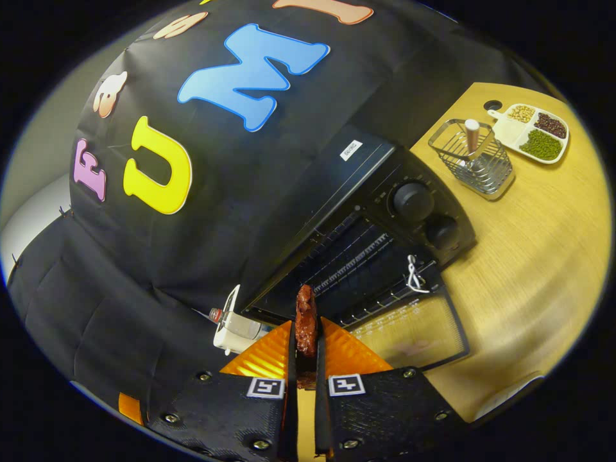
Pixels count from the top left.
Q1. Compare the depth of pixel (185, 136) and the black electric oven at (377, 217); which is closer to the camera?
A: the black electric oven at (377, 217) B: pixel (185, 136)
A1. A

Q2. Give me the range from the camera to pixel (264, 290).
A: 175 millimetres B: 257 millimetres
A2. B

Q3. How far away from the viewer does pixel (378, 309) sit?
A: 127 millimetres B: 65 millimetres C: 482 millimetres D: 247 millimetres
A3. D

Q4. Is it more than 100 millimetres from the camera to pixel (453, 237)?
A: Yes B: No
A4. A

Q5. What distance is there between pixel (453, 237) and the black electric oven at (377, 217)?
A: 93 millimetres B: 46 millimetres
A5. A

